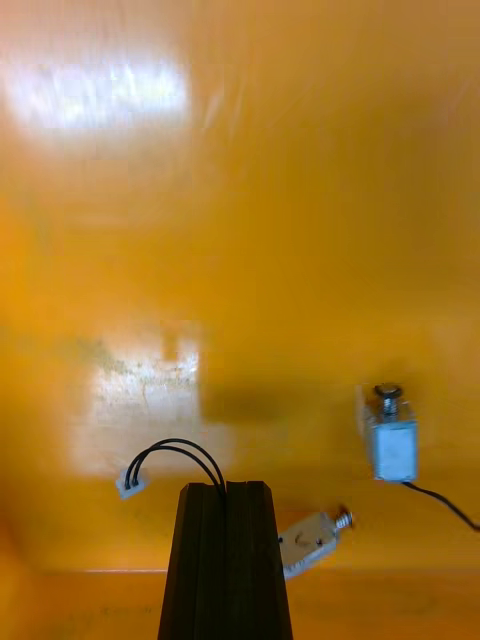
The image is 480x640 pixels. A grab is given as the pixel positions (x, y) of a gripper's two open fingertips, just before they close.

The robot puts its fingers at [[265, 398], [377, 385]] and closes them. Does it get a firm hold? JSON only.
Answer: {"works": false, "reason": "misses"}

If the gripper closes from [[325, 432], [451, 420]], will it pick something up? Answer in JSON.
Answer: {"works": true}

